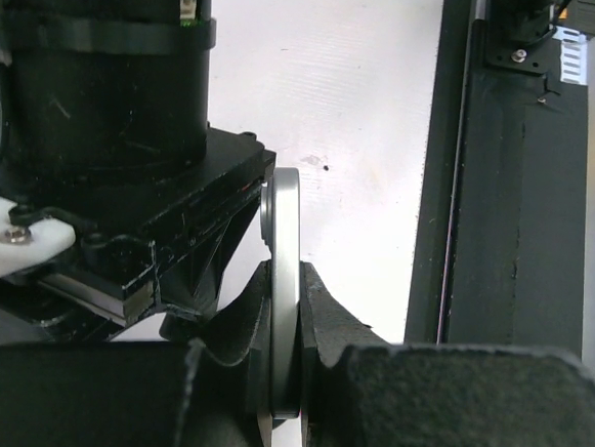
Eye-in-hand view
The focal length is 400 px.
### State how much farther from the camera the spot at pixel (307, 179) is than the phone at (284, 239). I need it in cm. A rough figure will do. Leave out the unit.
29

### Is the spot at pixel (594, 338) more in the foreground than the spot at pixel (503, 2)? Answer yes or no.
Yes.

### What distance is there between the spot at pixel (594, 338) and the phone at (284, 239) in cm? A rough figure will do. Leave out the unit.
41

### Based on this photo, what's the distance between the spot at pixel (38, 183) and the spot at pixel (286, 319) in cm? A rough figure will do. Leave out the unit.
7

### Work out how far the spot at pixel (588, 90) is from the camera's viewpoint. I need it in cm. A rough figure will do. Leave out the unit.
44

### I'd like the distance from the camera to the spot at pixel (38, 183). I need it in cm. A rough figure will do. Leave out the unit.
9

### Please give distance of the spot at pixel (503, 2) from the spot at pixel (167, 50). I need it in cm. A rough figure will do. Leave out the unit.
49

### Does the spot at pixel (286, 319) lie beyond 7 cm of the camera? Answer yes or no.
Yes.

